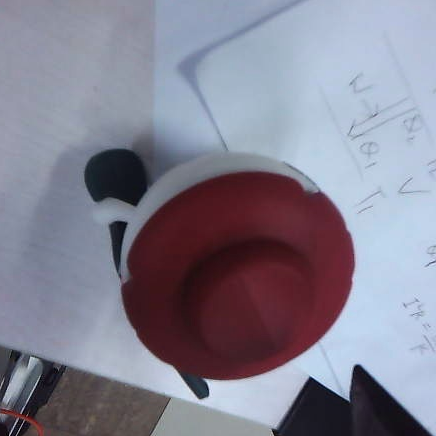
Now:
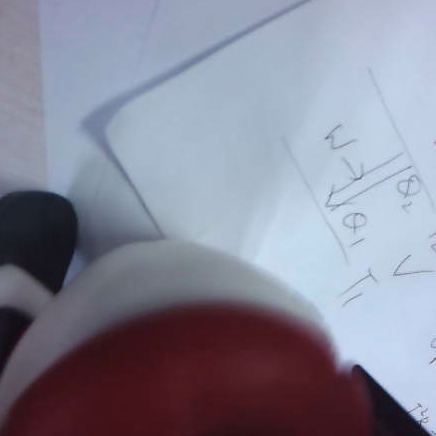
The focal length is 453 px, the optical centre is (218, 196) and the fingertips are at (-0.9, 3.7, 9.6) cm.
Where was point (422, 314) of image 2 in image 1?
[420, 225]
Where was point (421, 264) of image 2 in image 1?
[420, 185]
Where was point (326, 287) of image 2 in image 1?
[345, 198]
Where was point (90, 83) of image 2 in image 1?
[186, 37]
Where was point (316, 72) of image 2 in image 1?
[344, 34]
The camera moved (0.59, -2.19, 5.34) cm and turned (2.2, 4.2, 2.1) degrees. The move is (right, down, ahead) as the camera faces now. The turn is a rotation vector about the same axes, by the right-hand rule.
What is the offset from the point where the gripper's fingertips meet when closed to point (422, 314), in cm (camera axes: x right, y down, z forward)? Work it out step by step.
In image 1: (420, 225)
Lens distortion: small
Corrected for the turn = (420, 225) rotated by (-2.2, -4.2, -2.1) degrees = (383, 235)
Parallax in y = 235 - 314 = -79 px
Pixels from centre = 235 - 196 = 39 px
Depth = (focal length * move down - pixels from centre * move ahead) / parallax = (453 * (-2.19) - 39 * 5.34) / (-79) = (-992.07 - 208.26) / (-79) = -1200.33 / (-79) = 15.2 cm
Right of the camera = (x - centre x) * depth / focal length = (422 - 218) * 15.2 / 453 = 6.8 cm
Down from the camera = (y - centre y) * depth / focal length = (314 - 196) * 15.2 / 453 = 4.0 cm
From the fingertips = (right, down, depth) - fingertips = (6.8, 4.0, 15.2) - (-0.9, 3.7, 9.6) = (7.7, 0.3, 5.6) cm
Would the fingertips close on that exact spot? no
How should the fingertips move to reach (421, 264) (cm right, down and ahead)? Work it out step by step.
In image 1: (420, 185)
Lens distortion: small
Corrected for the turn = (420, 185) rotated by (-2.2, -4.2, -2.1) degrees = (381, 196)
Parallax in y = 196 - 264 = -68 px
Pixels from centre = 196 - 196 = 0 px
Depth = (focal length * move down - pixels from centre * move ahead) / parallax = (453 * (-2.19) - 0 * 5.34) / (-68) = (-992.07 - 0) / (-68) = -992.07 / (-68) = 14.6 cm
Right of the camera = (x - centre x) * depth / focal length = (421 - 218) * 14.6 / 453 = 6.5 cm
Down from the camera = (y - centre y) * depth / focal length = (264 - 196) * 14.6 / 453 = 2.2 cm
From the fingertips = (right, down, depth) - fingertips = (6.5, 2.2, 14.6) - (-0.9, 3.7, 9.6) = (7.4, -1.5, 5.0) cm
Would the fingertips close on that exact spot? no
